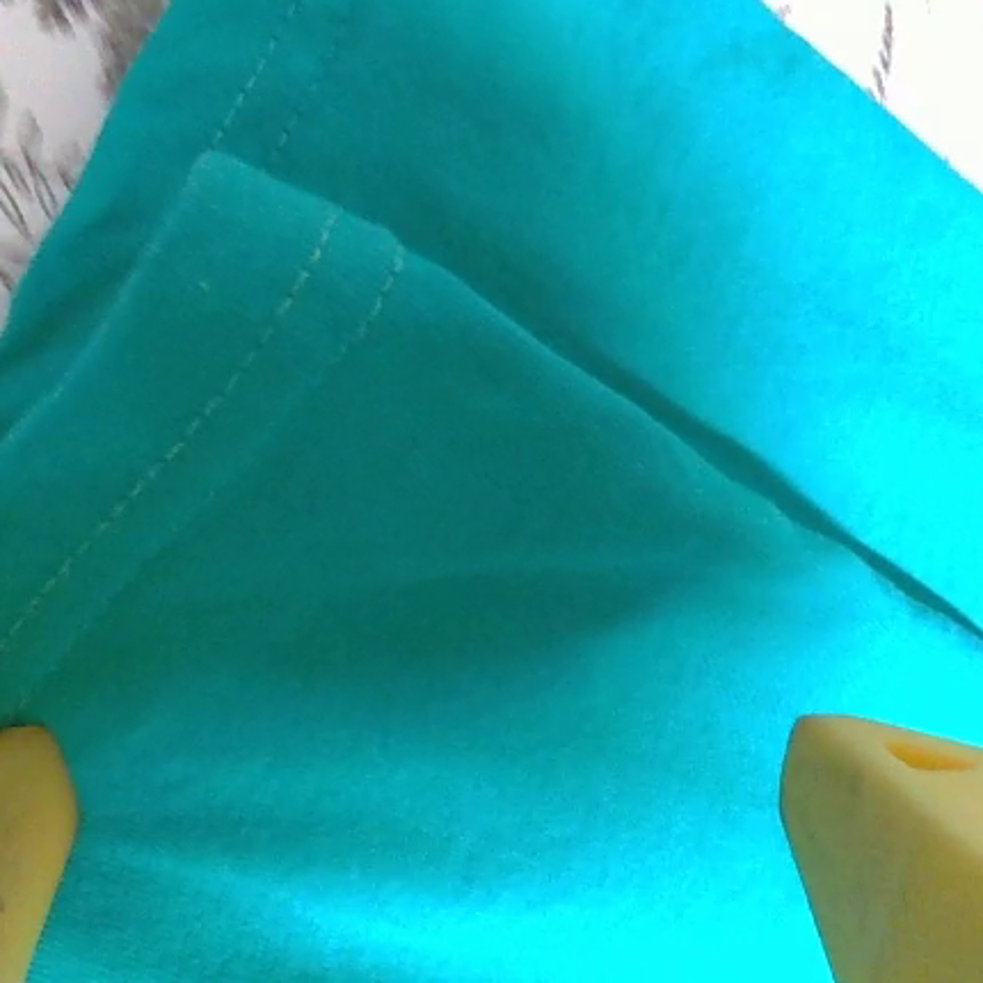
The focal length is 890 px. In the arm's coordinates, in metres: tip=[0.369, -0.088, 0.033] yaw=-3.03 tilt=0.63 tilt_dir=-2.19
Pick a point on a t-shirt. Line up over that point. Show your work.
T-shirt: at (531, 574)
Going straight down, the gripper lands at: (367, 725)
Gap right in the picture ≈ 0.023 m
Gap up in the picture ≈ 0.017 m
Picture right, in the arm's axes = (cos(yaw), sin(yaw)) = (cos(-3.03), sin(-3.03)) = (-0.994, -0.111)
Picture up, in the arm's axes = (-sin(yaw), cos(yaw)) = (0.111, -0.994)
Move = gap right × picture right + gap up × picture up = 0.023 × (-0.994, -0.111) + 0.017 × (0.111, -0.994) = (-0.021, -0.019) m
New position = tip + move = (0.369, -0.088) + (-0.021, -0.019) = (0.348, -0.107) m
Distance to move = √((-0.021)² + (-0.019)²) = 0.028 m
Lined up already (within 0.02 m)? 0.028 ≥ 0.02, so no
